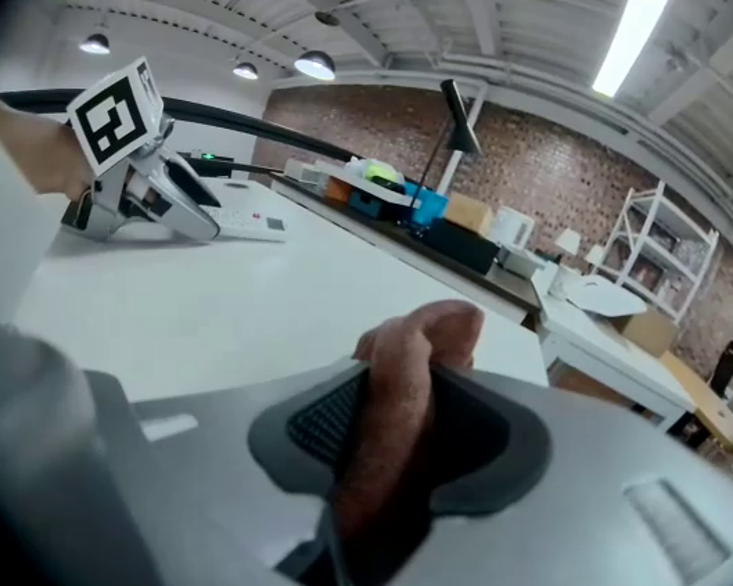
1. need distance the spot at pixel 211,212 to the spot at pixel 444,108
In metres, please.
3.26
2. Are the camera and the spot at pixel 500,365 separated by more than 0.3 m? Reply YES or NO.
NO
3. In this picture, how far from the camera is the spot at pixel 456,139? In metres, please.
0.54
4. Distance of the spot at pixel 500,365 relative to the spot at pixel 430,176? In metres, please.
2.91
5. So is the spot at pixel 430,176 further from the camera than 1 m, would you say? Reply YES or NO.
YES
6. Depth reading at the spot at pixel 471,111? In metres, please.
1.78
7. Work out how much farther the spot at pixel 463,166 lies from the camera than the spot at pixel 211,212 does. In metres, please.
1.93
